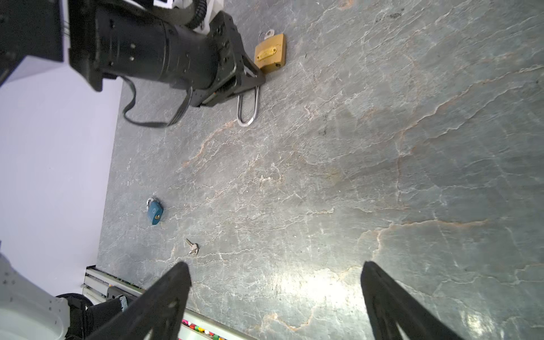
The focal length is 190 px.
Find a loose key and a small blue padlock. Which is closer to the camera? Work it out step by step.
Loose key: pixel (193, 246), depth ≈ 34.5 cm
Small blue padlock: pixel (155, 212), depth ≈ 41.1 cm
Depths: 34.5 < 41.1
Closer to the camera: loose key
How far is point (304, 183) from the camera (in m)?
0.245
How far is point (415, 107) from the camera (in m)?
0.192
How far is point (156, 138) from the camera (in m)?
0.492
